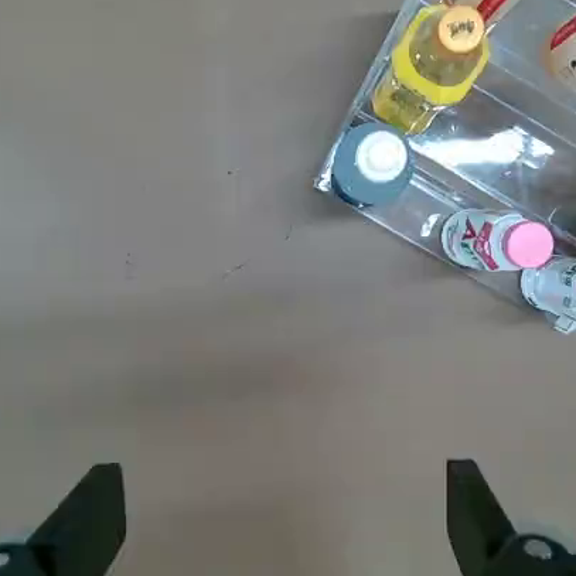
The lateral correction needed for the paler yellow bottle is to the right.
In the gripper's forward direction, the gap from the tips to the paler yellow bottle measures 22 cm.
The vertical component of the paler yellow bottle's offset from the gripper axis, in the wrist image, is 17 cm up.
